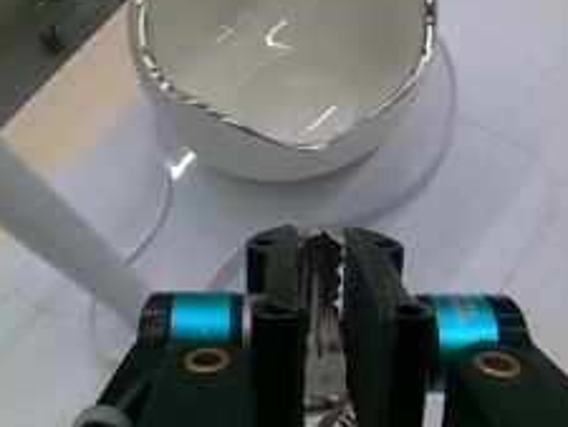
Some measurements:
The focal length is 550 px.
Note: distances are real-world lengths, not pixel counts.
Judging from the image, how far is the spot at (112, 170) from the spot at (397, 109)? -> Approx. 16.8 cm.
Which is farther out, the spot at (301, 56) or the spot at (397, 109)? -> The spot at (301, 56).
Which is more close to camera, the spot at (531, 104) or the spot at (46, 400)? -> The spot at (46, 400).
The spot at (157, 135) is it farther from camera than the spot at (66, 79)? -> No.
Quick one: depth of the spot at (112, 170)? -> Approx. 31.6 cm.
Say how far the spot at (531, 104) is from the spot at (46, 400). -> Approx. 29.5 cm.
